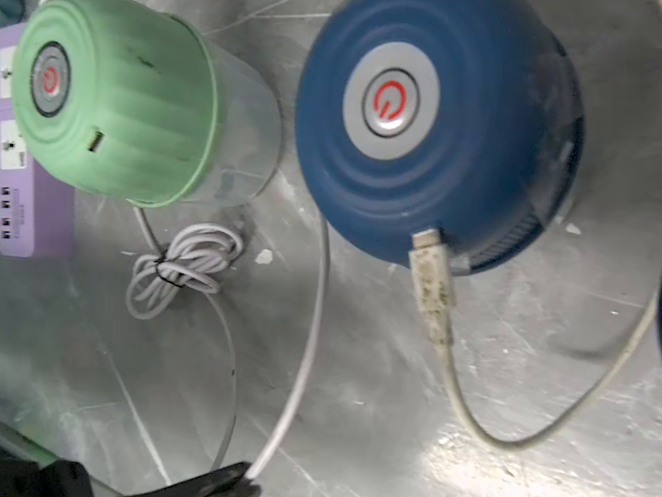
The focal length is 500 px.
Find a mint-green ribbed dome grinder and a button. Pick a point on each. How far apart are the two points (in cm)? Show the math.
Mint-green ribbed dome grinder: pixel (119, 96), depth ≈ 20.6 cm
Button: pixel (390, 99), depth ≈ 13.8 cm
Offset across the image ≈ 11.2 cm
Depth offset = 20.6 - 13.8 = 6.8 cm
Total distance = √(offset across the image² + depth offset²) = √(11.2² + 6.8²) = 13.1 cm
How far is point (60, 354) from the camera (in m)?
0.415
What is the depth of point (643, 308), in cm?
21.1
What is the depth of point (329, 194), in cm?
15.3
